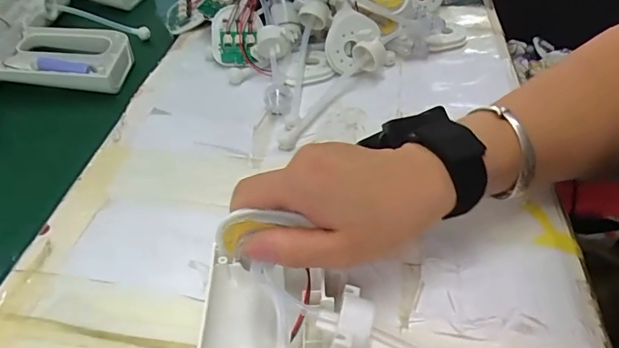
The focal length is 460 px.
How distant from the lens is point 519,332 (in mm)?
246

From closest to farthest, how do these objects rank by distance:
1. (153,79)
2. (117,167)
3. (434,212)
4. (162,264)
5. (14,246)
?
1. (434,212)
2. (162,264)
3. (117,167)
4. (153,79)
5. (14,246)

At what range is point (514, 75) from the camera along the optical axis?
0.429m

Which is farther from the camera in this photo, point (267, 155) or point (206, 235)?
point (267, 155)

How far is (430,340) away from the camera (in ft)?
0.800

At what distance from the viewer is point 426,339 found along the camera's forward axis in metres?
0.244

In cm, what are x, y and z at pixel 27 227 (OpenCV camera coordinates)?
(-37.4, 7.1, 60.9)

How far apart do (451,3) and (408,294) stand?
39.2 centimetres

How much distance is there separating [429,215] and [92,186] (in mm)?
234

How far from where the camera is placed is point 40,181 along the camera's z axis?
23.09 inches

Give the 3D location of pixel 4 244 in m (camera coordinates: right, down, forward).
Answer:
(-0.402, 0.092, 0.607)

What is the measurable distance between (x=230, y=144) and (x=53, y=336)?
171 millimetres

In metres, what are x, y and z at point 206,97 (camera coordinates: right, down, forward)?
(-0.091, -0.068, 0.402)

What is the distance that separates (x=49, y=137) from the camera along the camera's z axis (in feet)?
1.819

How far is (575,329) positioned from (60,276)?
0.292 m

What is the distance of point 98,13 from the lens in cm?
51.3

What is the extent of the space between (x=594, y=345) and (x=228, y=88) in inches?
13.00

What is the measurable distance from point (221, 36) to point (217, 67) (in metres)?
0.030

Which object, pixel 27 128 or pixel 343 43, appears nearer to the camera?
pixel 343 43

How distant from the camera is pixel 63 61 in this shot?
0.429 m

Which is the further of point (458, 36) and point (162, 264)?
point (458, 36)

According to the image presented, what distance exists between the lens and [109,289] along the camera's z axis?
0.266 m

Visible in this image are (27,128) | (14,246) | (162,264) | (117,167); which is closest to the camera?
(162,264)
